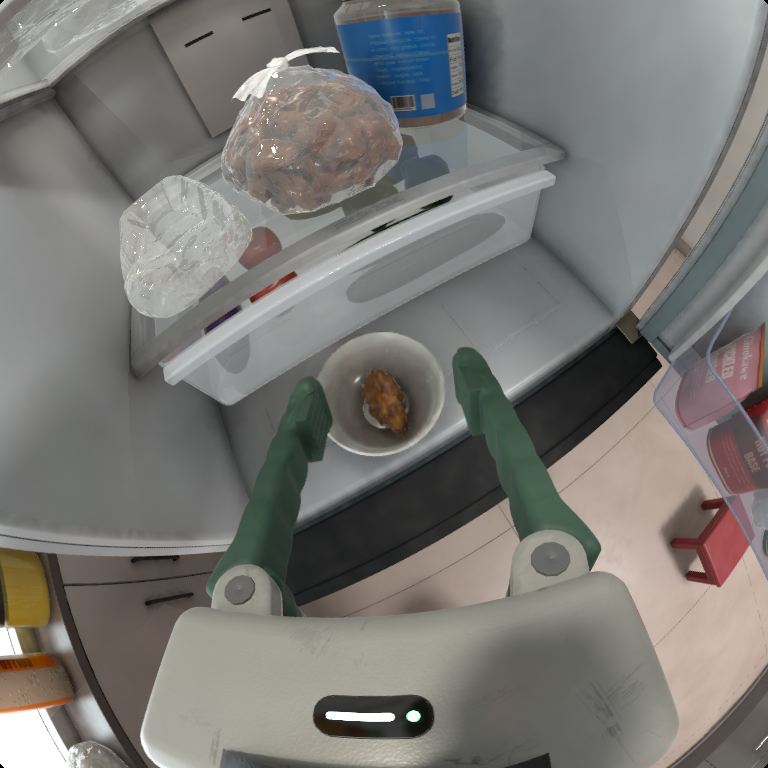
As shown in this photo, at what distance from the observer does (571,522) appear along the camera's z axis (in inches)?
2.69

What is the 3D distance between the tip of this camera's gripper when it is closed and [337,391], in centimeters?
14.9

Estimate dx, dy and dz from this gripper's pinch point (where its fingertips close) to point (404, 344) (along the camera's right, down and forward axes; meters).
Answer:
(0.016, -0.040, 0.124)

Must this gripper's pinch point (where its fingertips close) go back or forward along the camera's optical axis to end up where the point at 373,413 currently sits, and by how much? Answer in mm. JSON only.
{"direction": "forward", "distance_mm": 127}

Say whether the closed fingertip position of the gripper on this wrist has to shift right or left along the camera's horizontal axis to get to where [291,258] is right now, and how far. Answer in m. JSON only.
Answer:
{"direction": "left", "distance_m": 0.074}

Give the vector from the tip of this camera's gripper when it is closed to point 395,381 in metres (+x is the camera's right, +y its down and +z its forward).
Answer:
(0.008, -0.006, 0.137)

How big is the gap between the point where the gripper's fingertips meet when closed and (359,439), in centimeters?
13.7

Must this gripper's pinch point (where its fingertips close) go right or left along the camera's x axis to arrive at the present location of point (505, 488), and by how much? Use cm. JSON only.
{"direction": "right", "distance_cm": 4.0}

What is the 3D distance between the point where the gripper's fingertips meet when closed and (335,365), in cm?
14.0

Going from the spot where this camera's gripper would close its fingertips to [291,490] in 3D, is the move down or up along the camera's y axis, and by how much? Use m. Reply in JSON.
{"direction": "down", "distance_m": 0.038}

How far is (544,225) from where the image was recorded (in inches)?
14.05

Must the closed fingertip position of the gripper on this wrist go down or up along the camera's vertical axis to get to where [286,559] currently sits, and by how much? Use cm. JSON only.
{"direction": "down", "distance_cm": 5.7}

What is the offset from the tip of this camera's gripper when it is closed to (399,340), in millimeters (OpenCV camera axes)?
(11, -44, 123)

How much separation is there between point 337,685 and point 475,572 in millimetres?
1050

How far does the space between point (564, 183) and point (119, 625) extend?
0.981 meters

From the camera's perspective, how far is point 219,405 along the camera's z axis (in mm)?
366

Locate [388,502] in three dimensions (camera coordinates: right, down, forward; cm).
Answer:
(0.5, 12.4, 32.4)

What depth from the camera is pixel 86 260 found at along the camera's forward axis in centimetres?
19.8

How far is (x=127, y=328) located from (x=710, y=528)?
1.466 metres

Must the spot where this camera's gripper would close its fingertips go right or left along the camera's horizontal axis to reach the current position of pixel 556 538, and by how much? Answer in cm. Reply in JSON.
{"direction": "right", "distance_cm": 3.8}
